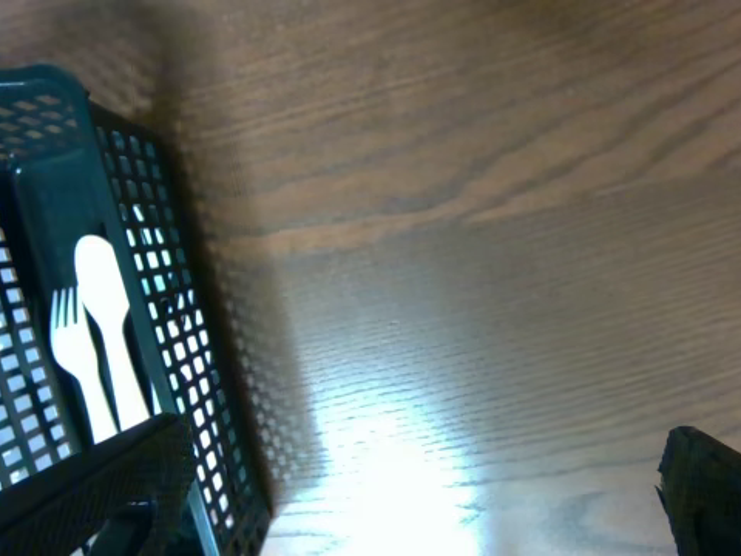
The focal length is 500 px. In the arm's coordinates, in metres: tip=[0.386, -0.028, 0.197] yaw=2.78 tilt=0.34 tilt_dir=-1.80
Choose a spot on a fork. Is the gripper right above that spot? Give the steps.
Fork: pixel (73, 346)
Going straight down, the gripper lands at: (440, 302)
Offset right in the image ≈ -0.226 m
Offset up in the image ≈ -0.030 m
Image right, in the arm's axes = (cos(yaw), sin(yaw)) = (cos(2.78), sin(2.78)) = (-0.935, 0.354)
Image up, in the arm's axes = (-sin(yaw), cos(yaw)) = (-0.354, -0.935)
Move = offset right × image right + offset up × image up = -0.226 × (-0.935, 0.354) + (-0.030) × (-0.354, -0.935) = (0.222, -0.052) m
New position = tip + move = (0.386, -0.028) + (0.222, -0.052) = (0.608, -0.080) m
Length of the move = √(0.222² + (-0.052)²) = 0.228 m
Lined up (within 0.02 m)? 0.228 ≥ 0.02, so no
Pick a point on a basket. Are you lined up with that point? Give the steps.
Basket: pixel (51, 172)
Going straight down, the gripper lands at: (440, 302)
Offset right in the image ≈ -0.237 m
Offset up in the image ≈ 0.076 m
Image right, in the arm's axes = (cos(yaw), sin(yaw)) = (cos(2.78), sin(2.78)) = (-0.935, 0.354)
Image up, in the arm's axes = (-sin(yaw), cos(yaw)) = (-0.354, -0.935)
Move = offset right × image right + offset up × image up = -0.237 × (-0.935, 0.354) + 0.076 × (-0.354, -0.935) = (0.195, -0.155) m
New position = tip + move = (0.386, -0.028) + (0.195, -0.155) = (0.581, -0.183) m
Length of the move = √(0.195² + (-0.155)²) = 0.249 m
Lined up (within 0.02 m)? 0.249 ≥ 0.02, so no
